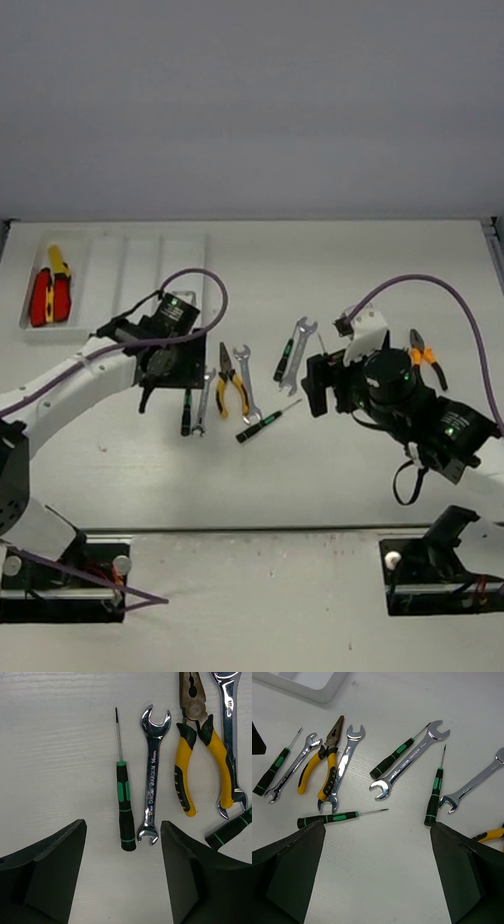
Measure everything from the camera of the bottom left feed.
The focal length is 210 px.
Where along the depth axis is the spot at 243,783, counting from the camera in centimetres? 22.0 centimetres
Compute the norm of the vector from the spot at 244,799 to the yellow pliers @ 194,705. I need it in centimetres. 11.9 centimetres
Quick one: the spot at 65,698 or the spot at 103,814, which is farther out from the camera? the spot at 103,814
Camera-to-yellow pliers @ 194,705 range in centimetres? 18.1 centimetres
